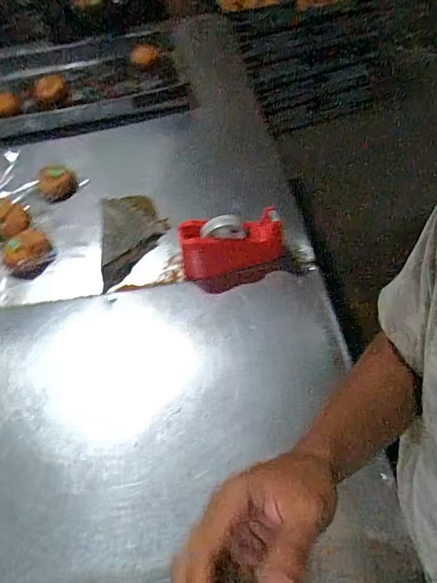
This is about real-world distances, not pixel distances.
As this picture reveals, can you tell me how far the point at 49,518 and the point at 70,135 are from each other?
97.4 cm

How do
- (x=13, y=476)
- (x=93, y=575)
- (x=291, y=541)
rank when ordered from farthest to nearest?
(x=13, y=476) > (x=93, y=575) > (x=291, y=541)

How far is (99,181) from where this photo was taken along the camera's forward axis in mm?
1375

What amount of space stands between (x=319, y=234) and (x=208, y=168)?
0.430 metres

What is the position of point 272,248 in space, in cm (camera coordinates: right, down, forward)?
(10.4, -8.2, 84.2)

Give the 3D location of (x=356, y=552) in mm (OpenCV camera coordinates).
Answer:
(181, 343, 574)

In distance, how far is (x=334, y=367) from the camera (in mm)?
739

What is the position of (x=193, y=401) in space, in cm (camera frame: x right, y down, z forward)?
(-4.1, 17.9, 71.2)

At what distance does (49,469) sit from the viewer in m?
0.666

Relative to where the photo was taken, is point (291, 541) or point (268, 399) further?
point (268, 399)

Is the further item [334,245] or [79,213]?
[79,213]

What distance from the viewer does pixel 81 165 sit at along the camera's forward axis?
52.45 inches

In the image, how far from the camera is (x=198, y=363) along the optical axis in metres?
0.751

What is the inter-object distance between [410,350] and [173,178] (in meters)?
1.090

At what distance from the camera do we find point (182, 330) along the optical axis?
78.6 centimetres

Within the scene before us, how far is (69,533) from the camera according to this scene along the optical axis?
2.017 feet

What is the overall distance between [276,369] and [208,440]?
16.7 centimetres

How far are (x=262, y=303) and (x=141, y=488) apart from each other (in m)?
0.375

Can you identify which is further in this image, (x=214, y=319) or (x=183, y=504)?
(x=214, y=319)

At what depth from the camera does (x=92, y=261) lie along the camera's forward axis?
0.887 metres

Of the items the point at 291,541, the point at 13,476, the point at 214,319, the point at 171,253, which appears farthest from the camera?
the point at 171,253

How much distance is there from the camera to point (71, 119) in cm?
116.5

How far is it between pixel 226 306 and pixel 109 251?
273 millimetres
